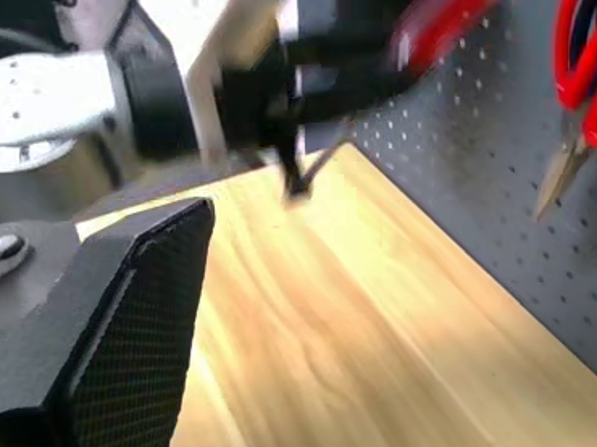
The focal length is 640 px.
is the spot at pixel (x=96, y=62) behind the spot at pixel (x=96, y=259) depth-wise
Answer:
Yep.
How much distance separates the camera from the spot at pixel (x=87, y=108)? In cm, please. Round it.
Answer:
Relative to the camera, the spot at pixel (x=87, y=108) sits at a depth of 27 cm.
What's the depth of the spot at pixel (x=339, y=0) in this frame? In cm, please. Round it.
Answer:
Measured from the camera, the spot at pixel (x=339, y=0) is 43 cm away.
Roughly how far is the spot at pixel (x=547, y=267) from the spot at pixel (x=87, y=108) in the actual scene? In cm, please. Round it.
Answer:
The segment joining the spot at pixel (x=547, y=267) and the spot at pixel (x=87, y=108) has a length of 36 cm.
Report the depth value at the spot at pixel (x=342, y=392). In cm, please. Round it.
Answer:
In this image, the depth of the spot at pixel (x=342, y=392) is roughly 46 cm.
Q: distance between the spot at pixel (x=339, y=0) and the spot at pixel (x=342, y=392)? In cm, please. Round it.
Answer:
Taking depth into account, the spot at pixel (x=339, y=0) and the spot at pixel (x=342, y=392) are 28 cm apart.
